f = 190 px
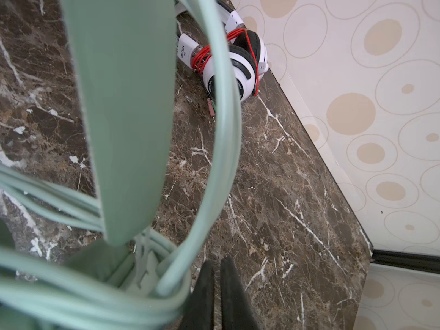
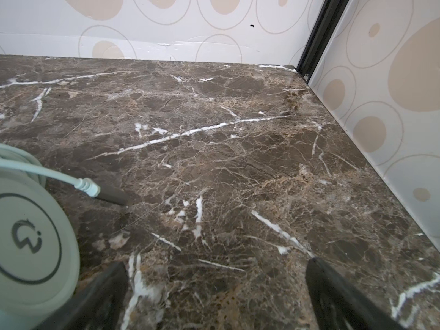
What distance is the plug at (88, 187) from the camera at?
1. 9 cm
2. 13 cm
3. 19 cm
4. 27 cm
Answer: 2.
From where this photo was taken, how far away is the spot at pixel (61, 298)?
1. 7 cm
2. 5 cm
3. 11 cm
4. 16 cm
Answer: 3.
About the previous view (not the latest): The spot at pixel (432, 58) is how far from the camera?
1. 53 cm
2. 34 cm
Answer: 2.
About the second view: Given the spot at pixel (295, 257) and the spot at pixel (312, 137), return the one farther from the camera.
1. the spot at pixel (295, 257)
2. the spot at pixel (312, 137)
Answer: 2.
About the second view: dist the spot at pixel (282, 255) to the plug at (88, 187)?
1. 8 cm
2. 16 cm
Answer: 2.
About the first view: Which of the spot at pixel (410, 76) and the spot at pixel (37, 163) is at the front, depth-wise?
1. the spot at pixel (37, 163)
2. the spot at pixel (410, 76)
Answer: 1.
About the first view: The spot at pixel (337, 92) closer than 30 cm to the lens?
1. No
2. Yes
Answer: 1.
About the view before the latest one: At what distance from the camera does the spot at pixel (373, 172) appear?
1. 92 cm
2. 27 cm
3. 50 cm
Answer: 3.
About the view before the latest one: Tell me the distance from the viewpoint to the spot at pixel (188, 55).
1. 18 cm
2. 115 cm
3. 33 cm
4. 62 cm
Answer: 3.
